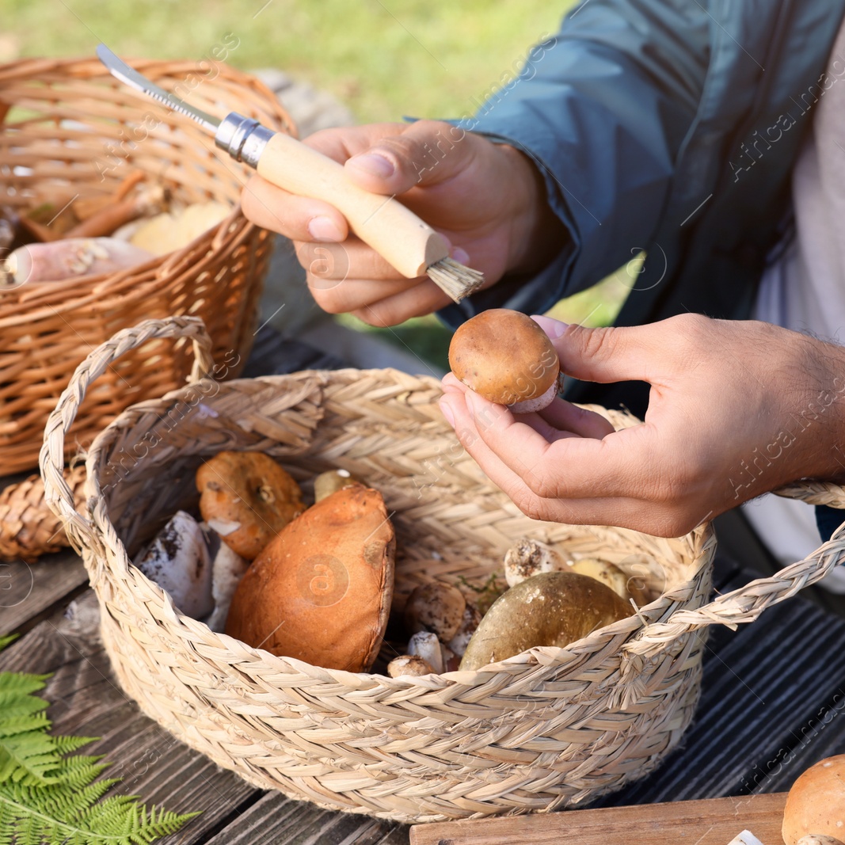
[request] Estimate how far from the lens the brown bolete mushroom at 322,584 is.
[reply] About 549mm.
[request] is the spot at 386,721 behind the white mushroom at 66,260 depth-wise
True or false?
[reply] False.
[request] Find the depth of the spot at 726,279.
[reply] About 838mm.
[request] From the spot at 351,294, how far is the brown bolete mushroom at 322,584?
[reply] About 148mm.
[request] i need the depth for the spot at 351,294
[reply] About 618mm.
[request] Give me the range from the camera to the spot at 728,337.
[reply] About 527mm.
